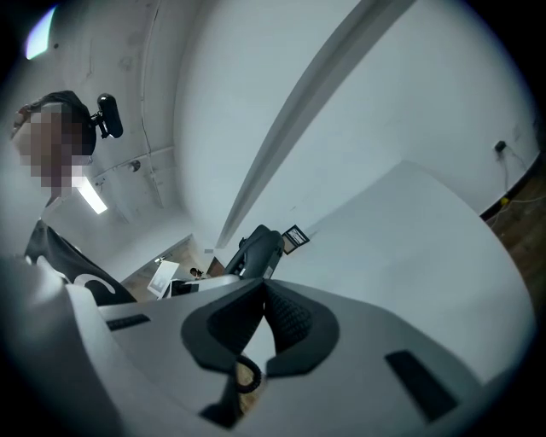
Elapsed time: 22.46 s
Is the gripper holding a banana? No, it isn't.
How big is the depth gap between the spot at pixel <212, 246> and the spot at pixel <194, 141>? 55.7 inches
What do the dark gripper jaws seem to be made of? Black plastic or rubber
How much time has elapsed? 22.46 s
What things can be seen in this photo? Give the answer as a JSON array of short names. ["black gripper jaws", "white table", "white walls", "ceiling", "ceiling lights", "person with blurred face", "black device on the person's head", "black object on the table", "small dark-framed item", "power cord"]
